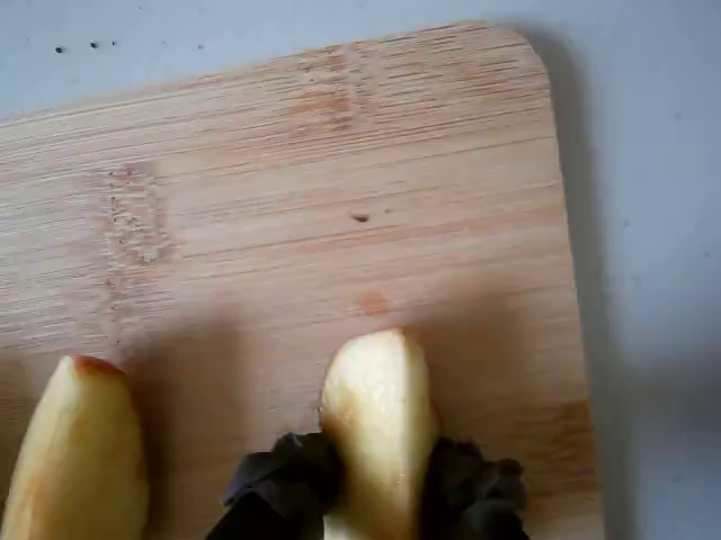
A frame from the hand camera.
Camera distance of point x=355, y=207?
Answer:
Approx. 0.110 meters
Point x=264, y=187 is how far from point x=189, y=145?
Answer:
Approx. 0.024 meters
How far is point x=264, y=187 from me, looking through this camera?
Answer:
Approx. 0.111 meters
What distance is point x=516, y=236 from the camera at?
Answer:
Approx. 0.109 meters
What's the distance to point x=116, y=74 from the camera position?
Answer:
Approx. 0.115 meters
How much distance separates the camera from point x=189, y=145?
Answer:
Approx. 0.111 meters
What's the camera's distance to point x=642, y=426?
Answer:
Approx. 0.114 meters
